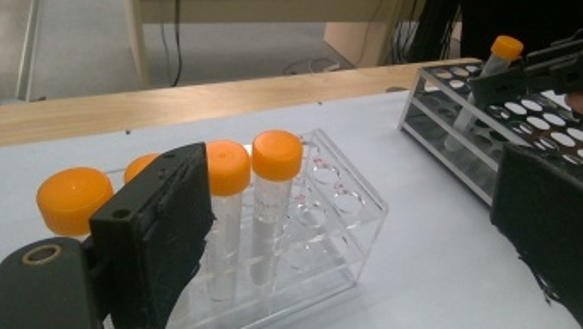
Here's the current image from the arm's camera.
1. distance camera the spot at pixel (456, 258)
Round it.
11 in.
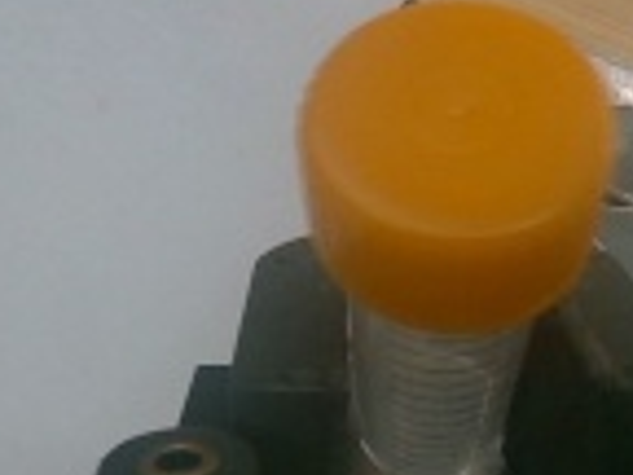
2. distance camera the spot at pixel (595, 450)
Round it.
3 in.
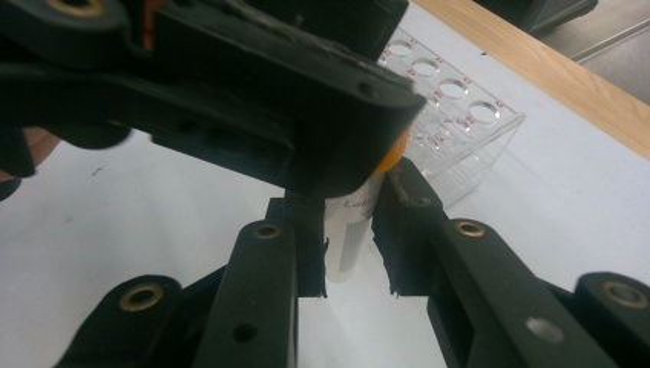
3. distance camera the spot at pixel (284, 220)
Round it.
3 in.
